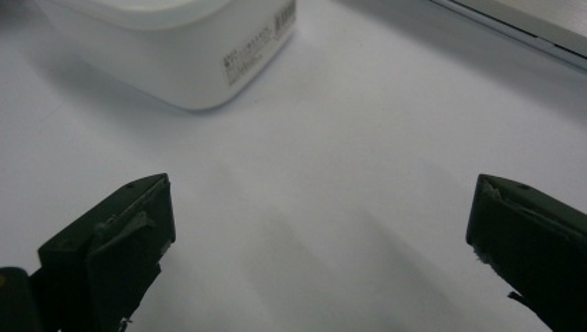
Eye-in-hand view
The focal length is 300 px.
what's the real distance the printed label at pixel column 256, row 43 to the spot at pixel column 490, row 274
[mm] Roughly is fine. Straight-line distance, the printed label at pixel column 256, row 43 to the spot at pixel column 490, row 274: 153mm.
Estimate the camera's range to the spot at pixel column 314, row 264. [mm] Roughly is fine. In this image, the depth of the spot at pixel column 314, row 264 is roughly 124mm.
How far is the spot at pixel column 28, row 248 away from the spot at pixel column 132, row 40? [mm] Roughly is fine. The distance of the spot at pixel column 28, row 248 from the spot at pixel column 132, row 40 is about 100mm.
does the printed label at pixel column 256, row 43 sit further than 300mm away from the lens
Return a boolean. False
